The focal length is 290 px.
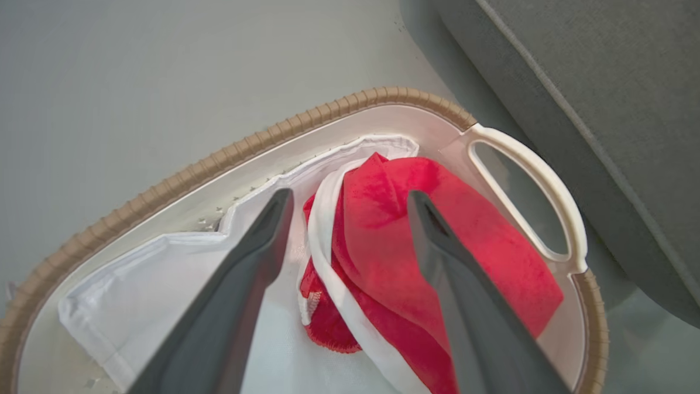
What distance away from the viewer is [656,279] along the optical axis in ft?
0.901

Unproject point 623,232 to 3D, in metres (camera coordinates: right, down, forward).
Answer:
(0.278, 0.036, 0.283)

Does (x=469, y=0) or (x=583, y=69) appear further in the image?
(x=469, y=0)

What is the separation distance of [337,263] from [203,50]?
340 mm

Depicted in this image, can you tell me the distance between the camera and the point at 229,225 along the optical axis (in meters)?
0.204

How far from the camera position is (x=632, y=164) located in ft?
0.808

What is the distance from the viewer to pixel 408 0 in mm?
452

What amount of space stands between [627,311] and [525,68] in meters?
0.373

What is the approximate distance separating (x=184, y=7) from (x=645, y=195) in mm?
558

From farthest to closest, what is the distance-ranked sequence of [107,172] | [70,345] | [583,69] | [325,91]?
[325,91], [107,172], [583,69], [70,345]

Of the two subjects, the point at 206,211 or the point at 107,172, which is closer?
the point at 206,211

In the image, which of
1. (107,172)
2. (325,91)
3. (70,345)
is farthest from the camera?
(325,91)

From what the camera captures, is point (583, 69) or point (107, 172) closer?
point (583, 69)

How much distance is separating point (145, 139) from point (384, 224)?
0.983 ft

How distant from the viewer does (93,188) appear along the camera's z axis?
28.8 cm

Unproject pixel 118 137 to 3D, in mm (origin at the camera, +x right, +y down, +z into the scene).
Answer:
(-261, -67, 308)

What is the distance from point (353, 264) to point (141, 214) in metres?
0.133

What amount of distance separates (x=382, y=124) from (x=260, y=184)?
0.109 meters

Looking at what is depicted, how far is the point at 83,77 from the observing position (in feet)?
1.035

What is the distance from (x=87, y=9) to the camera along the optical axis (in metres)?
0.337

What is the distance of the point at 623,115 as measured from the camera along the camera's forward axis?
238mm

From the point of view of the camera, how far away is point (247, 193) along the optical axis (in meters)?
0.221

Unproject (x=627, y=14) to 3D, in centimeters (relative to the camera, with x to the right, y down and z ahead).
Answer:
(20.9, -13.8, 20.7)
